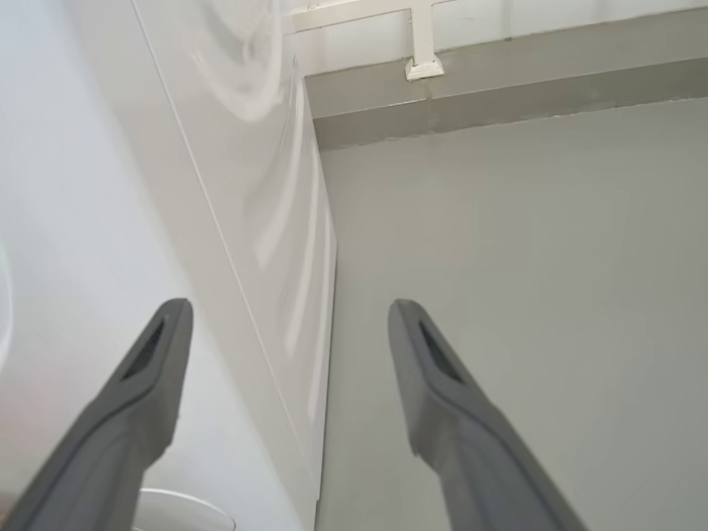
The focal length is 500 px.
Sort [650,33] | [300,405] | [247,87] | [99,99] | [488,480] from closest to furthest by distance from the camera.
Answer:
[488,480] < [99,99] < [247,87] < [300,405] < [650,33]

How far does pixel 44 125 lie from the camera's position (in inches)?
6.74

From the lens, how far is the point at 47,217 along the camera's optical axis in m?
0.197

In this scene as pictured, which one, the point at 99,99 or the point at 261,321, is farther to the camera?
the point at 261,321

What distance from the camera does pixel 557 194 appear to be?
826 mm

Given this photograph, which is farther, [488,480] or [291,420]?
[291,420]

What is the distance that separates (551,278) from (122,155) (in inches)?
23.86

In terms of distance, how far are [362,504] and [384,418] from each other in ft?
0.319

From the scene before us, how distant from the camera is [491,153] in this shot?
0.951 metres

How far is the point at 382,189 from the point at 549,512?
0.863 meters

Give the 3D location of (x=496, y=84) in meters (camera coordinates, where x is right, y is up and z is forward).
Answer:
(0.261, 0.344, 0.995)

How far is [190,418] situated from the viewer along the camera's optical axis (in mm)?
291

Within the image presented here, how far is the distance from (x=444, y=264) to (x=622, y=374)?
0.836 feet

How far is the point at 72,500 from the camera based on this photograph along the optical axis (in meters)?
0.058

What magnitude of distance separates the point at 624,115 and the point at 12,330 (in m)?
1.043

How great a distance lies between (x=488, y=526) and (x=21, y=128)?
7.84 inches

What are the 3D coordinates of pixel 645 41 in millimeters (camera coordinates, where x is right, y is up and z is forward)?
(554, 431, 1045)

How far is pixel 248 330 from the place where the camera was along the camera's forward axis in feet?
1.001

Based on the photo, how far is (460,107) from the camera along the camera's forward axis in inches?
39.24

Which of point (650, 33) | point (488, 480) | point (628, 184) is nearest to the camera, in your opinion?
point (488, 480)

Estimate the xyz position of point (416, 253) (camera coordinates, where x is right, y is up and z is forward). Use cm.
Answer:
(8.6, 1.7, 75.4)

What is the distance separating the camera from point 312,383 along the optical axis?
47.9 centimetres

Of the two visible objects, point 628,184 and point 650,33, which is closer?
point 628,184
